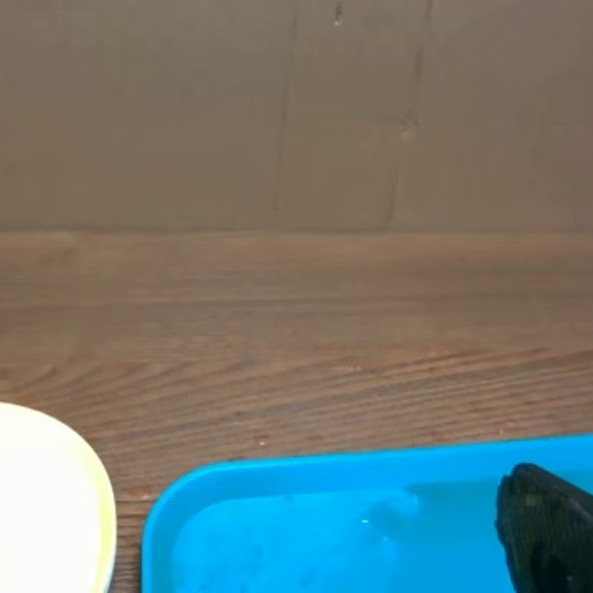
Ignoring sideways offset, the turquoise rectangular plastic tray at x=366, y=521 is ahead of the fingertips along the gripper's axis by 13.4 centimetres.
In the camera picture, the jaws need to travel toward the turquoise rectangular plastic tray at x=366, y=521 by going down.
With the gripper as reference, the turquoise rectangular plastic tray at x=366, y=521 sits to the right.
